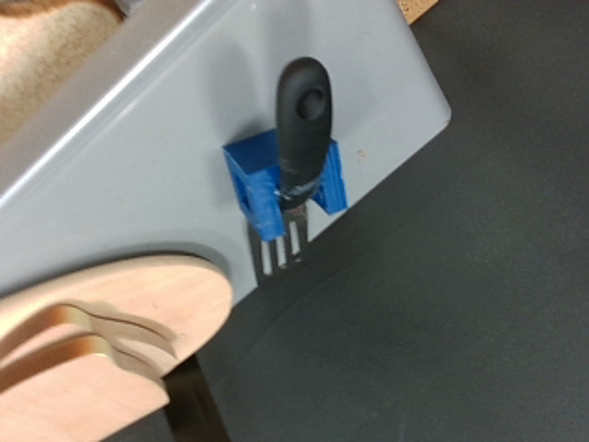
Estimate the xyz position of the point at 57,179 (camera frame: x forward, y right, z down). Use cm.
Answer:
(26.7, -11.6, -1.8)

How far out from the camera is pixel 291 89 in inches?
8.43

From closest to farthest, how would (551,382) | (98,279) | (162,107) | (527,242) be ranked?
(162,107) < (98,279) < (551,382) < (527,242)

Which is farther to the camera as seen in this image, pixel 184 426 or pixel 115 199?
pixel 184 426

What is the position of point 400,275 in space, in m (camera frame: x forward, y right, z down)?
(0.520, 0.090, 0.052)

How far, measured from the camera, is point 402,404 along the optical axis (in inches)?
18.41

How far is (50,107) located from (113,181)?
0.145 ft

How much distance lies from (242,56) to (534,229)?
0.32 m

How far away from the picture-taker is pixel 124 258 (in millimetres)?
321

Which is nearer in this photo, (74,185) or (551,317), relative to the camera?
(74,185)

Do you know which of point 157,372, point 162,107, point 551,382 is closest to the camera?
point 162,107

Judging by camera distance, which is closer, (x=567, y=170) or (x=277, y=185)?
(x=277, y=185)

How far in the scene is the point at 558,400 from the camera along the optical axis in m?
0.42

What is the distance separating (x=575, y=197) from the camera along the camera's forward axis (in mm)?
477

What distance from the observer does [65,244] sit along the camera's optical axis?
0.966 ft

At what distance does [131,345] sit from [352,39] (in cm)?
20.7

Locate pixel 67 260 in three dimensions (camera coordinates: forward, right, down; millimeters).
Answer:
(302, -126, 22)

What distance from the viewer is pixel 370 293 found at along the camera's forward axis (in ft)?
1.72

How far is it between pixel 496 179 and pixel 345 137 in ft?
0.77

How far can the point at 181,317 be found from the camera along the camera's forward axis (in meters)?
0.35

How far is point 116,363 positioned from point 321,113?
17.8cm

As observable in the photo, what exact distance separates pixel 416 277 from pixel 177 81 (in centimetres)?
32.0

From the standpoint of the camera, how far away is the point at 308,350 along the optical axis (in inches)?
20.79
